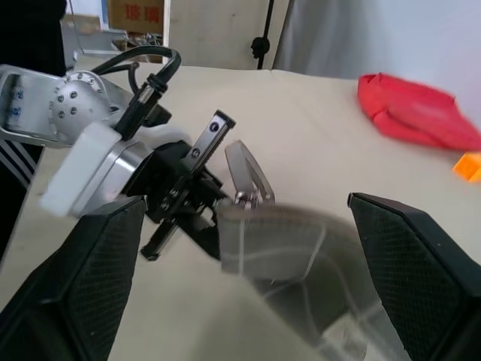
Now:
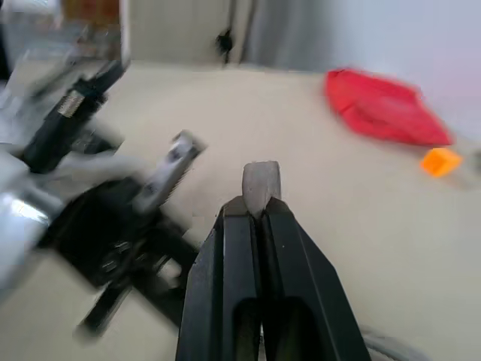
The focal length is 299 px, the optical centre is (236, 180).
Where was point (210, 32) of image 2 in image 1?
[246, 37]
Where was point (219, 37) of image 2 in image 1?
[254, 42]
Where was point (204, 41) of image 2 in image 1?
[239, 46]
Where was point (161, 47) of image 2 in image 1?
[198, 51]
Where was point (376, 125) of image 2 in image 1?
[408, 129]
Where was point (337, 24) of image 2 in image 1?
[372, 30]
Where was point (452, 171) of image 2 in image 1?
out of view
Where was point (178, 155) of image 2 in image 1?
moved
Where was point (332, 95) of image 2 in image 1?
[364, 99]
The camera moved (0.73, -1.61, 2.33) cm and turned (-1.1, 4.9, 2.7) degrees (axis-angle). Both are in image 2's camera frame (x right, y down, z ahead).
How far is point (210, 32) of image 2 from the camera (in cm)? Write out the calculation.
Match in image 1: (246, 37)
Lens distortion: small
Corrected for the turn = (246, 37) rotated by (1.1, -4.9, -2.7) degrees = (213, 30)
Disparity in x = 213 - 210 = 3 px, too small to triangulate
Estimated depth ≈ 87.4 cm
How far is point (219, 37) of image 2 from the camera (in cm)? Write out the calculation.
Match in image 1: (254, 42)
Lens distortion: small
Corrected for the turn = (254, 42) rotated by (1.1, -4.9, -2.7) degrees = (222, 35)
Disparity in x = 222 - 219 = 3 px, too small to triangulate
Estimated depth ≈ 88.6 cm
